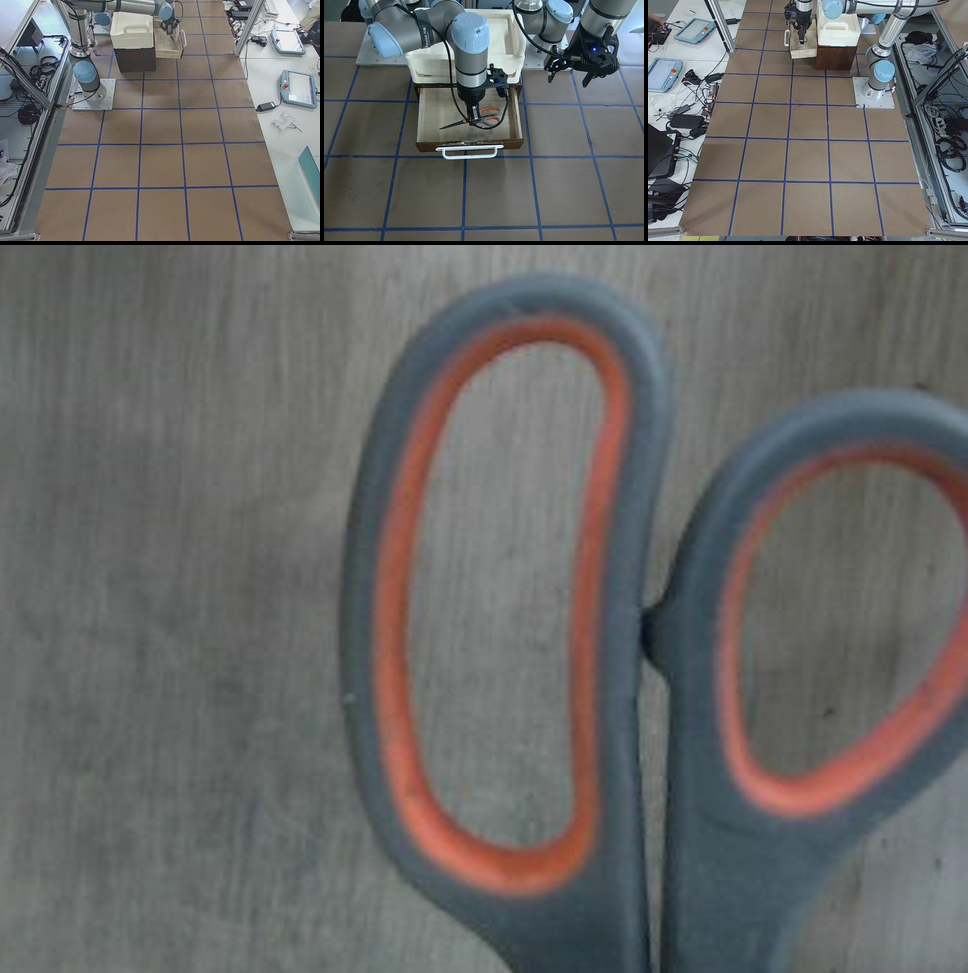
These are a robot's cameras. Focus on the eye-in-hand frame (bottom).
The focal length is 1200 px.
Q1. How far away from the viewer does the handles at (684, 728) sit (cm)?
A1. 14

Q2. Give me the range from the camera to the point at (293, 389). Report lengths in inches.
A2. 7

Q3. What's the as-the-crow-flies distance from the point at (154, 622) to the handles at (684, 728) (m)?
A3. 0.09

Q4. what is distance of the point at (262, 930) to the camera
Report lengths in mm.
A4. 198

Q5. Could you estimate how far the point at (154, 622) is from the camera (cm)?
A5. 19

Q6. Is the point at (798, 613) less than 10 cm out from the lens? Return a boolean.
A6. False

